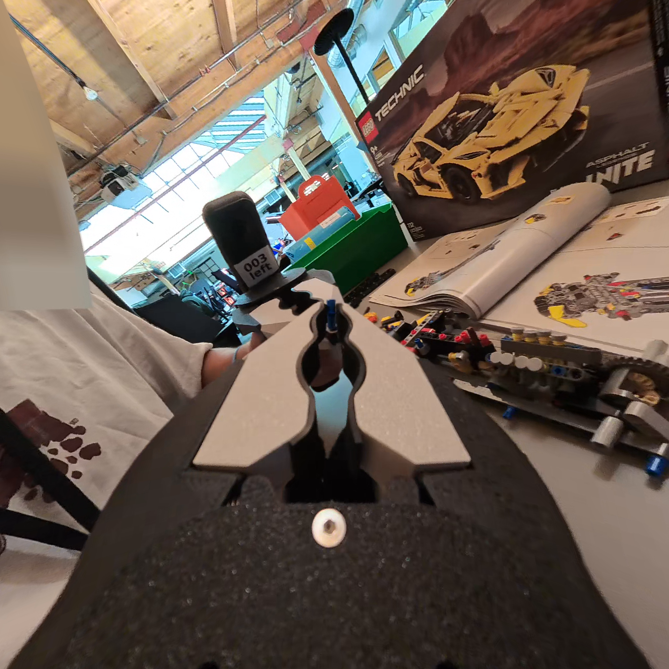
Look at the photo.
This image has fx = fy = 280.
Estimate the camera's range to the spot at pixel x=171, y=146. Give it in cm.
432.4 centimetres
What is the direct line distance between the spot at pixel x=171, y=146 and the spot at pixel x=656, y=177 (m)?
5.642 metres
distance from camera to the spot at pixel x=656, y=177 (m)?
0.283 metres
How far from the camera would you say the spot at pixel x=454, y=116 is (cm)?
38.9 centimetres
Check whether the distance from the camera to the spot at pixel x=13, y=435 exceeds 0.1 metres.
yes
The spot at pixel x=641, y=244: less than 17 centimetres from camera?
no
